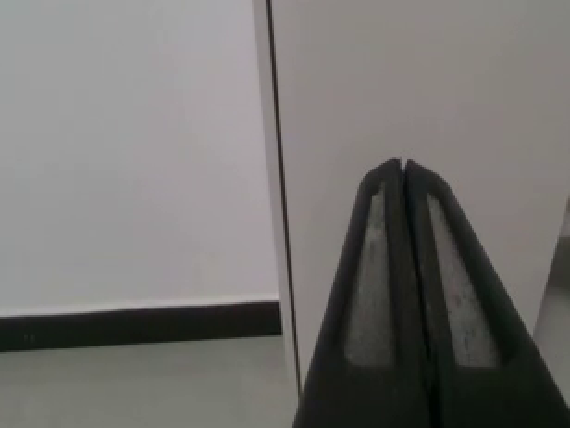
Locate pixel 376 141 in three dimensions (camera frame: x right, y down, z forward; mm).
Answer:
(62, -48, 401)

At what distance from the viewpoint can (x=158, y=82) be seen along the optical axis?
642 millimetres

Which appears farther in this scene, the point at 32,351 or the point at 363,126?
the point at 32,351

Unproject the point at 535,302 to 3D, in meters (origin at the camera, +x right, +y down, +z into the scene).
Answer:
(0.215, 0.076, 0.502)

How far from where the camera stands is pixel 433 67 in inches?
14.59

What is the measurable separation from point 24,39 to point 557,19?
19.44 inches

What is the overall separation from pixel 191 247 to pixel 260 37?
45.0cm

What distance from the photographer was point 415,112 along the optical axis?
1.276ft

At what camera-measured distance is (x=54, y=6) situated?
0.600 meters

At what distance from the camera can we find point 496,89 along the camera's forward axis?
38.2 cm

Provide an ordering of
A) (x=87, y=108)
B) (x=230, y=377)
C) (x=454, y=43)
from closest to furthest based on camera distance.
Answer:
(x=454, y=43)
(x=87, y=108)
(x=230, y=377)

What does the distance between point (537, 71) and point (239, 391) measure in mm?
563

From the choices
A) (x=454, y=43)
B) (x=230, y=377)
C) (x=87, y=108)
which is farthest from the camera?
(x=230, y=377)

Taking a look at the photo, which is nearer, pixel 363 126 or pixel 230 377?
pixel 363 126

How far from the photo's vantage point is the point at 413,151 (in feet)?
1.333

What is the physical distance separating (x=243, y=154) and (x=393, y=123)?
32.2 cm

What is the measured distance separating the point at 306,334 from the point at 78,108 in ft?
1.137

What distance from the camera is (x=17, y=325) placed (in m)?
0.830

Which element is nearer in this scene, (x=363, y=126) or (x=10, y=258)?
(x=363, y=126)

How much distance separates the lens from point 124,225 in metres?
0.747

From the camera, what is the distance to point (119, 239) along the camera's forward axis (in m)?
0.760

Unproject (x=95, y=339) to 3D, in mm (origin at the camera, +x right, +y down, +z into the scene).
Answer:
(-247, 167, 842)

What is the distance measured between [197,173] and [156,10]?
0.184 meters
